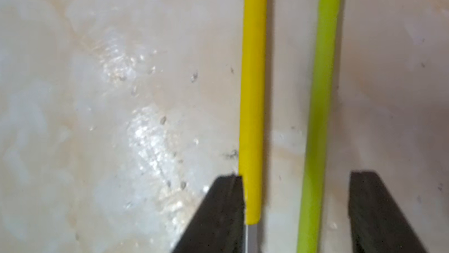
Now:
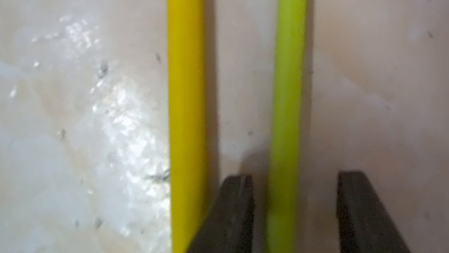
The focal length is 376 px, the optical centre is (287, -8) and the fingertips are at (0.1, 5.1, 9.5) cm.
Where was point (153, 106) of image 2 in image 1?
[227, 104]
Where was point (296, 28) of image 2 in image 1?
[328, 57]
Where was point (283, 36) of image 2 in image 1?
[319, 62]
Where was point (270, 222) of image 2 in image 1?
[305, 192]
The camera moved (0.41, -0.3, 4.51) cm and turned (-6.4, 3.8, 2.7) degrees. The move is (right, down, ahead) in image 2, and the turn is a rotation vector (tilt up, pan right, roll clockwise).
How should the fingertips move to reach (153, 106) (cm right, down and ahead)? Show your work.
Same point in image 1: (227, 104)
Lens distortion: small
With the camera's turn undone = (227, 104) rotated by (6.4, -3.8, -2.7) degrees = (207, 64)
Shift in x = 207 - 153 = 54 px
Pixels from centre = 207 - 287 = -80 px
Depth = (focal length * move right - pixels from centre * move ahead) / shift = (376 * 0.41 - (-80) * 4.51) / 54 = (154.16 - (-360.8)) / 54 = 514.96 / 54 = 9.5 cm
Right of the camera ≈ -3.4 cm
Down from the camera ≈ 2.7 cm
From the fingertips = (right, down, depth) - fingertips = (-3.4, 2.7, 9.5) - (0.1, 5.1, 9.5) = (-3.5, -2.4, 0.0) cm
Between the fingers? no
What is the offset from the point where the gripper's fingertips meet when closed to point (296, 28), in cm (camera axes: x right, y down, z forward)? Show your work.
Same point in image 1: (328, 57)
Lens distortion: small, but non-square pixels can throw off triangulation
Depth ≈ 9.2 cm
Right of the camera = (x - centre x) * depth / focal length = (296 - 287) * 9.2 / 376 = 0.2 cm
Down from the camera = (y - centre y) * depth / focal length = (28 - (-8)) * 9.2 / 376 = 0.9 cm
From the fingertips = (right, down, depth) - fingertips = (0.2, 0.9, 9.2) - (0.1, 5.1, 9.5) = (0.1, -4.2, -0.3) cm
Between the fingers? no
